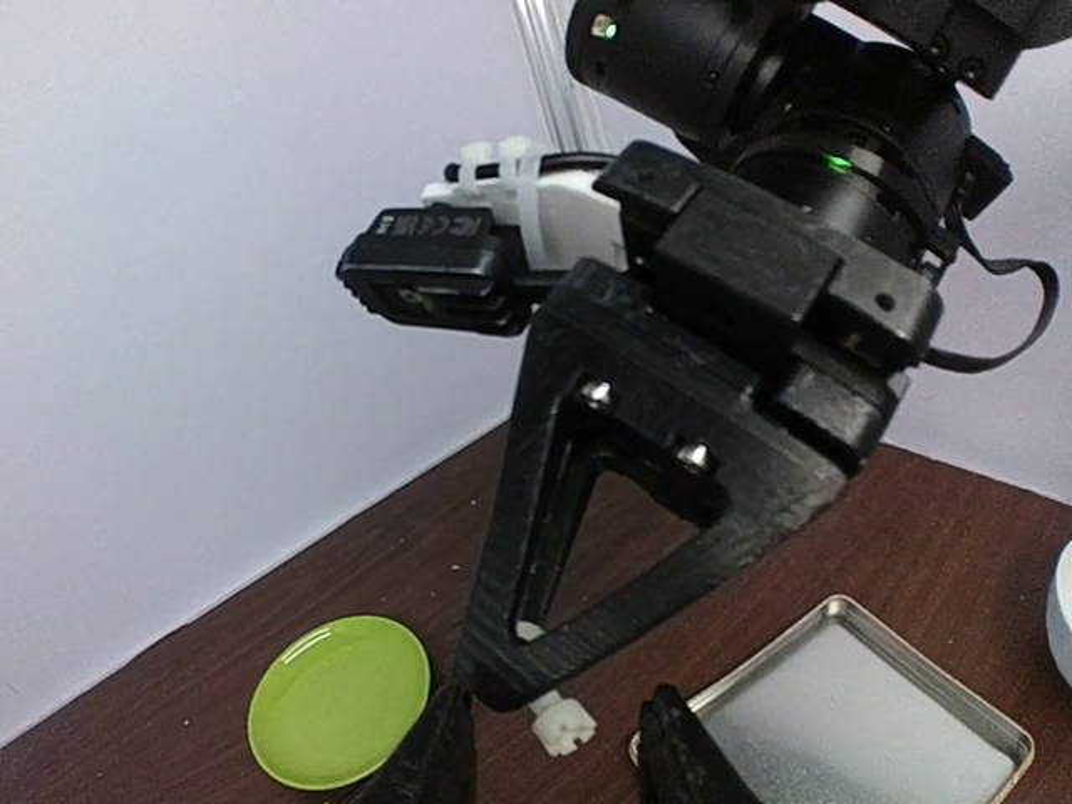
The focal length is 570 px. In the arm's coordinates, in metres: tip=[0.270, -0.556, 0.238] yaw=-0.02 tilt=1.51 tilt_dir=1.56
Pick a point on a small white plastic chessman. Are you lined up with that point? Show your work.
Small white plastic chessman: at (563, 727)
Going straight down, the gripper lands at: (570, 740)
Offset right in the image: about -0.001 m
Offset up in the image: about 0.002 m
Image right, in the arm's axes = (cos(yaw), sin(yaw)) = (cos(-0.02), sin(-0.02)) = (1.000, -0.020)
Image up, in the arm's axes = (-sin(yaw), cos(yaw)) = (0.020, 1.000)
Move = offset right * image right + offset up * image up = -0.001 * (1.000, -0.020) + 0.002 * (0.020, 1.000) = (-0.001, 0.002) m
Goal = tip + move = (0.270, -0.556) + (-0.001, 0.002) = (0.269, -0.554) m
Distance to move = sqrt((-0.001)^2 + 0.002^2) = 0.002 m
Lined up (within 0.02 m)? 0.002 < 0.02, so yes
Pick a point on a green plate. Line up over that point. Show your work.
Green plate: at (344, 694)
Going straight down, the gripper lands at: (570, 740)
Offset right in the image: about -0.207 m
Offset up in the image: about 0.165 m
Image right, in the arm's axes = (cos(yaw), sin(yaw)) = (cos(-0.02), sin(-0.02)) = (1.000, -0.020)
Image up, in the arm's axes = (-sin(yaw), cos(yaw)) = (0.020, 1.000)
Move = offset right * image right + offset up * image up = -0.207 * (1.000, -0.020) + 0.165 * (0.020, 1.000) = (-0.204, 0.169) m
Goal = tip + move = (0.270, -0.556) + (-0.204, 0.169) = (0.066, -0.387) m
Distance to move = sqrt((-0.204)^2 + 0.169^2) = 0.265 m
Lined up to begin with (within 0.02 m)? 0.265 >= 0.02, so no
